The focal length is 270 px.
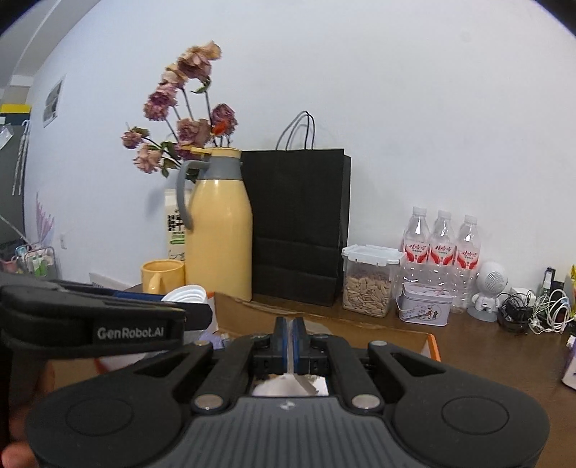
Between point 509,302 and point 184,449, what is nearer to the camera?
point 184,449

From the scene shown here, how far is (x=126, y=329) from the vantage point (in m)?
0.09

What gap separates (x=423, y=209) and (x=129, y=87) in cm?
117.6

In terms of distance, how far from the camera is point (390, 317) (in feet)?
1.67

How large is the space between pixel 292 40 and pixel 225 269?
25.48 inches

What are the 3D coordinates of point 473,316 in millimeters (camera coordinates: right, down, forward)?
(426, 130, 502)

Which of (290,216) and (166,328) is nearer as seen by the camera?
(166,328)

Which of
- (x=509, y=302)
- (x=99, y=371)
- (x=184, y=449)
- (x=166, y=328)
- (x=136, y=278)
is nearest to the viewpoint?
(x=184, y=449)

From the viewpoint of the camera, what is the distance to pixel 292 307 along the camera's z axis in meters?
0.55

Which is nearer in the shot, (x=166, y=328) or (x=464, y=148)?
(x=166, y=328)

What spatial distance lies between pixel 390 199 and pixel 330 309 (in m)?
0.29

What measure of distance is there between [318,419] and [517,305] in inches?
25.61

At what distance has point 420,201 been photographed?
55.5cm

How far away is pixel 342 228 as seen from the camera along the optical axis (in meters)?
0.54

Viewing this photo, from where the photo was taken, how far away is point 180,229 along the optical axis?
0.60 metres

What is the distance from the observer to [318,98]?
584 mm

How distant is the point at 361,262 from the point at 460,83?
51.9cm

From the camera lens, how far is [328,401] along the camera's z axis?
2.23 inches

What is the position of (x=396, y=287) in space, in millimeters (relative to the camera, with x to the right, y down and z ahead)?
(223, 57, 525)

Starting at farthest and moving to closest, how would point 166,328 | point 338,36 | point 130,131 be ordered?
point 130,131, point 338,36, point 166,328

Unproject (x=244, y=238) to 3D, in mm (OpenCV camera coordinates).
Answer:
(-84, -41, 506)

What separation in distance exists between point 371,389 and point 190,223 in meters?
0.45

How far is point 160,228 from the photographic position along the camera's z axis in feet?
2.78
